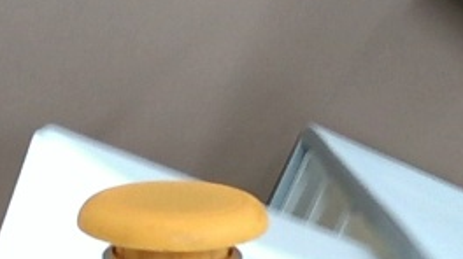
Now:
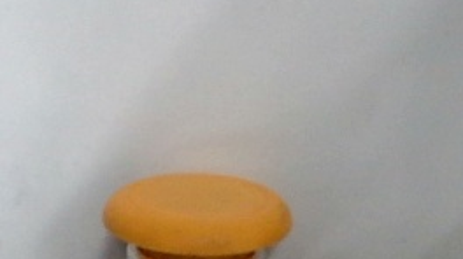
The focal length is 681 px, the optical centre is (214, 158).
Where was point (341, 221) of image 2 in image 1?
out of view
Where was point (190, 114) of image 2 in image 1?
out of view
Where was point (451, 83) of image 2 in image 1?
out of view
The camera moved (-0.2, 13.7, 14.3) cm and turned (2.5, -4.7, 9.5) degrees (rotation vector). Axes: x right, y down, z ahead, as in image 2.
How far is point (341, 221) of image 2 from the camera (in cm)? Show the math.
Match in image 1: out of view, so can't triangulate
Depth by eye ≈ 16.0 cm
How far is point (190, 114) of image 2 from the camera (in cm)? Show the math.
Match in image 1: out of view, so can't triangulate
Depth by eye ≈ 15.6 cm
